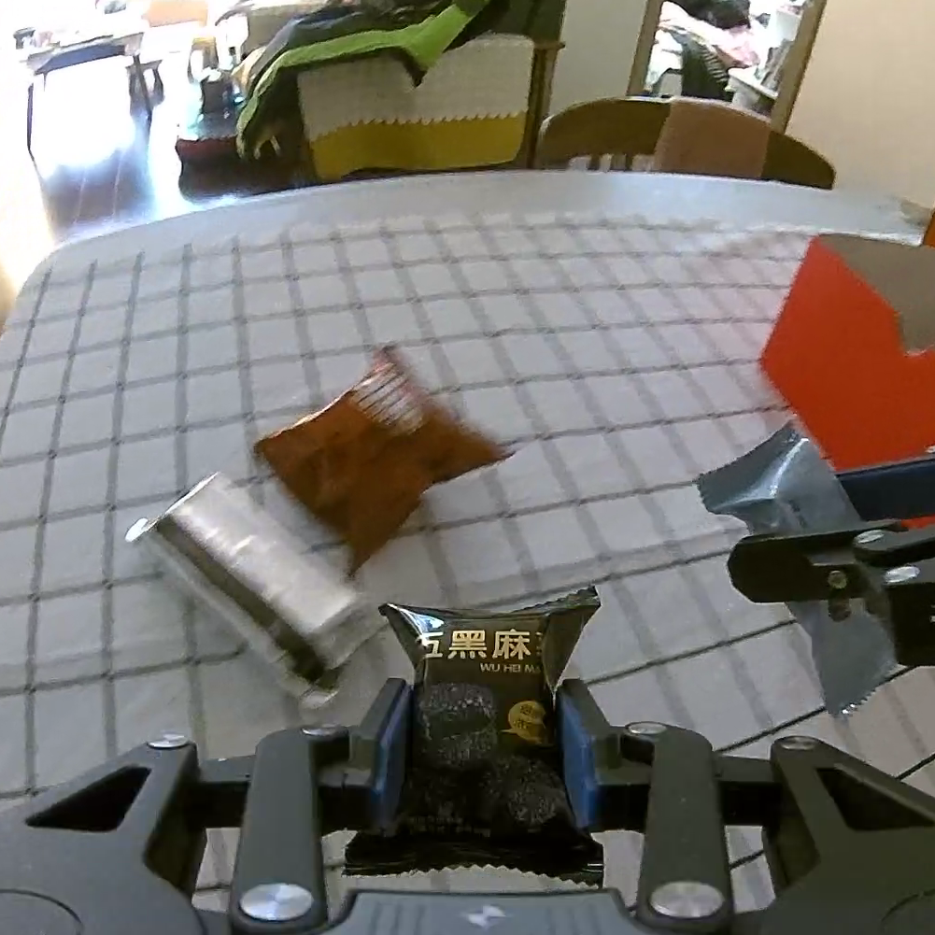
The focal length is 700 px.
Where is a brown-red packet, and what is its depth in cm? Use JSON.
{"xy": [379, 468], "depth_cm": 30.3}
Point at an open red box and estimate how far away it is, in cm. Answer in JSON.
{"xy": [865, 375], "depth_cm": 36.1}
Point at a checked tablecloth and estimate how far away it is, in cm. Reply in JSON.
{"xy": [585, 309], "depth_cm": 47.1}
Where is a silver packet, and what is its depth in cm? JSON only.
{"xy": [267, 561], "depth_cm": 28.9}
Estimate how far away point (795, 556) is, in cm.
16.7
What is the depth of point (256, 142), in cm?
174.7
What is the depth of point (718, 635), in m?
0.314
